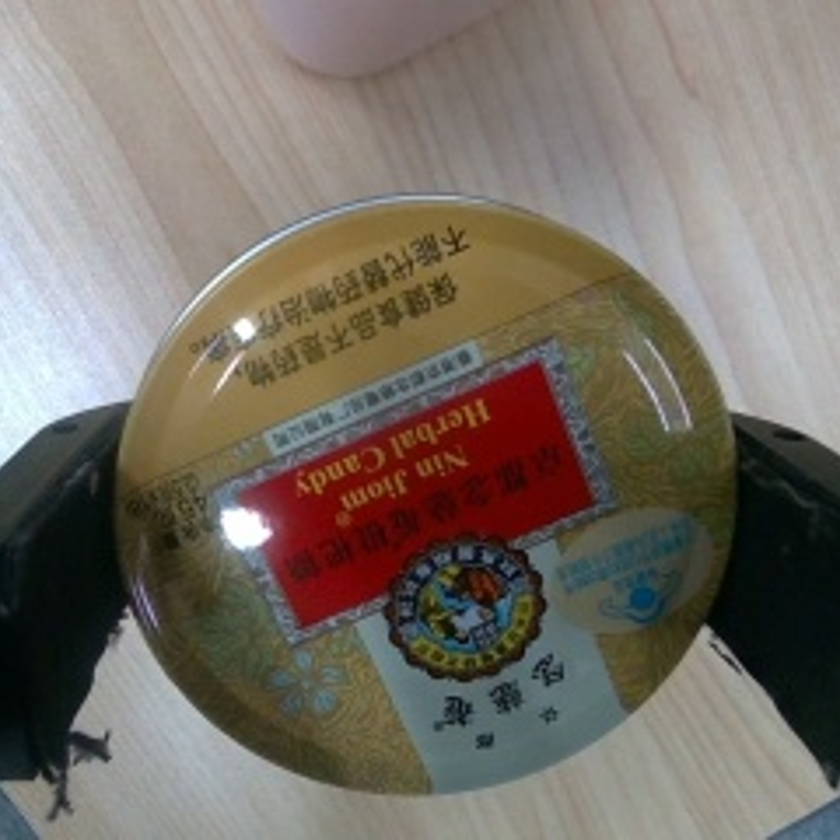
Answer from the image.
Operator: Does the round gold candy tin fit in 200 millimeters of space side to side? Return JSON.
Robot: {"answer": true}
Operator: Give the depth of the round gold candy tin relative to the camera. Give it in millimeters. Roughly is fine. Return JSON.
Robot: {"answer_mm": 81}
